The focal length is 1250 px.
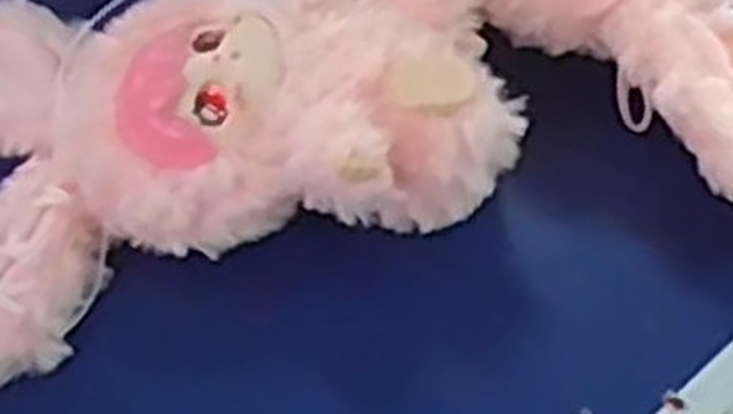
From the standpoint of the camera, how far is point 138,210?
408mm

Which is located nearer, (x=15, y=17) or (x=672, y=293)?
(x=672, y=293)

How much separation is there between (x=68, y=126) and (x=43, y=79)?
0.083 ft

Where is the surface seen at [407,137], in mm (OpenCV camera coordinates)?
(13, -22, 391)

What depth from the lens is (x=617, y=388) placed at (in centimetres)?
39.9

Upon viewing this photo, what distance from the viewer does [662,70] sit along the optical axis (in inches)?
15.90

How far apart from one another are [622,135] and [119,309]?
186mm

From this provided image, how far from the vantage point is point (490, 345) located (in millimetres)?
413

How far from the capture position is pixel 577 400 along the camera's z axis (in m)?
0.398

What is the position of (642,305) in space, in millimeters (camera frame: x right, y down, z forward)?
(92, 33, 412)

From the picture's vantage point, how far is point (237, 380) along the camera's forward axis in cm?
41.9

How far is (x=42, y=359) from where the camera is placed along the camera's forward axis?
1.365 feet

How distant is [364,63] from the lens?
40.5cm

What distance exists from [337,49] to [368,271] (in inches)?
3.01

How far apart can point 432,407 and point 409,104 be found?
9.8cm

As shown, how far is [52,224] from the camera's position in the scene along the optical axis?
422 mm

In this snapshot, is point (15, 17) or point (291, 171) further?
point (15, 17)

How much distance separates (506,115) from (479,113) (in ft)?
0.038

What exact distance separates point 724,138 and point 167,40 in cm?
18.4

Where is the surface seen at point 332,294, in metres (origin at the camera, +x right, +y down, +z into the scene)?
(-0.011, 0.030, 0.426)
